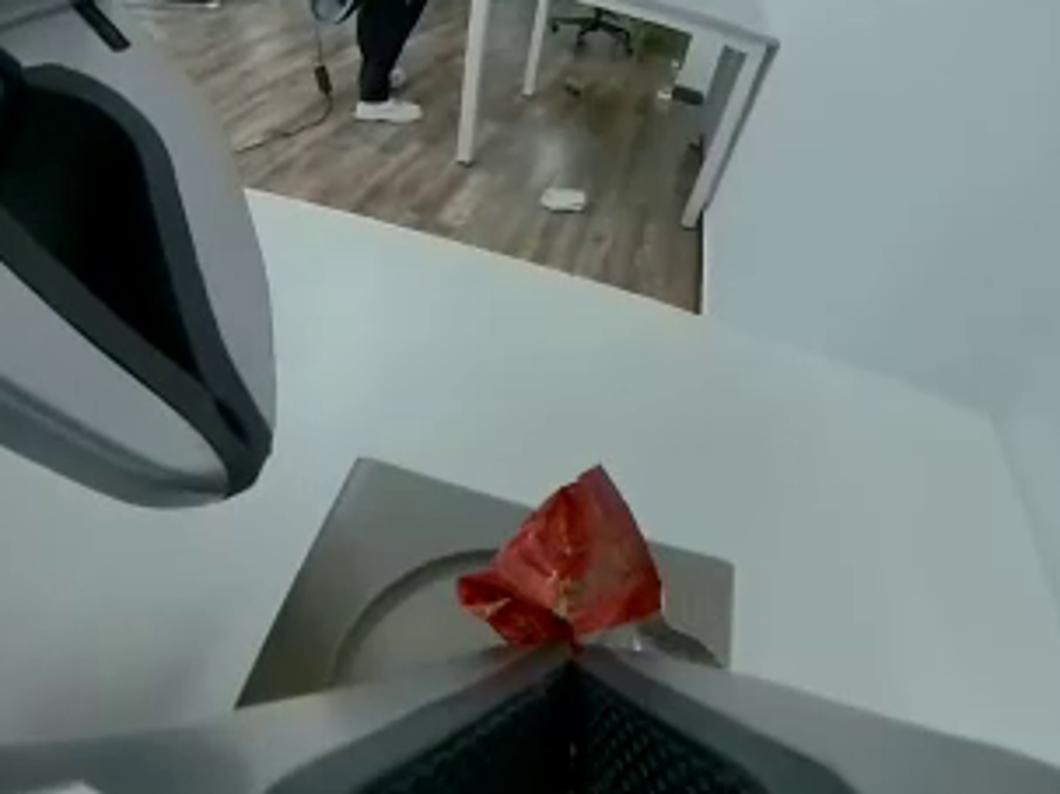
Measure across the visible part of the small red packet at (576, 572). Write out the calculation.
Actual span ≈ 4.2 cm
Edge pixels: (493, 628), (639, 531)
Span in the image = sqrt((639 - 493)^2 + (628 - 531)^2) = 175 px
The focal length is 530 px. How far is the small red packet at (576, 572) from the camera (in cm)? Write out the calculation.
Depth = focal length * actual span / span in the image = 530 * 4.2 / 175 = 12.7 cm
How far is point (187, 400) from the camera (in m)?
0.080
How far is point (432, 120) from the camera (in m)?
2.221
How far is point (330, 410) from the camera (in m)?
0.238
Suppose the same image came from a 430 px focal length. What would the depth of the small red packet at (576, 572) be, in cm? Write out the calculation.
Depth = focal length * actual span / span in the image = 430 * 4.2 / 175 = 10.3 cm
